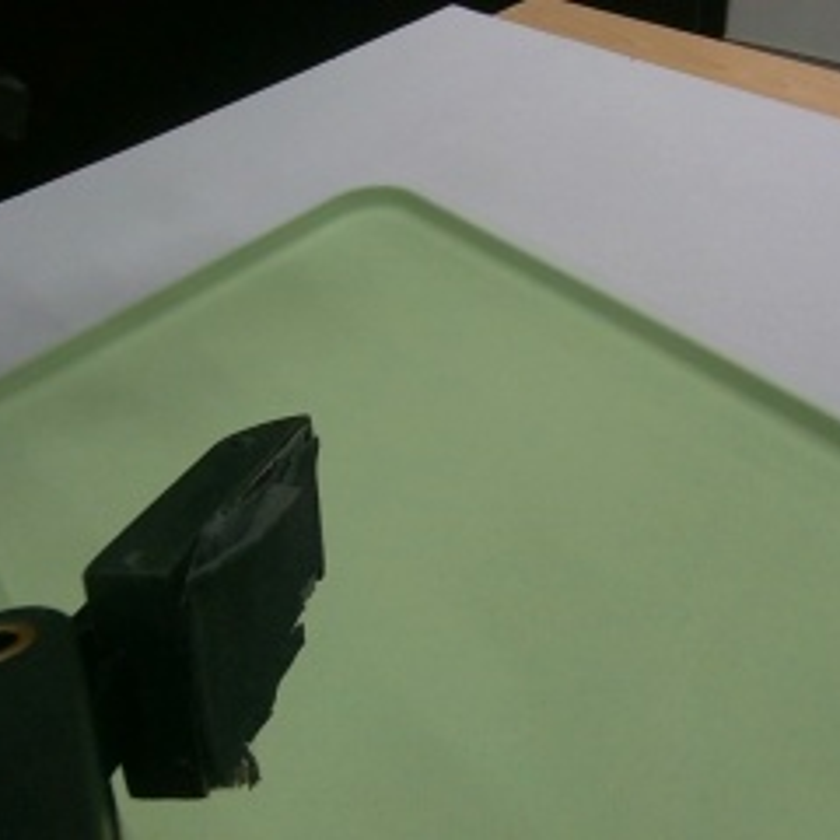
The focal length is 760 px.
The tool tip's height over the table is 14.5cm.
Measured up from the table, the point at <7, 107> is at 11.2cm.
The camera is 23.3cm above the table.
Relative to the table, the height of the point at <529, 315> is 0.0cm.
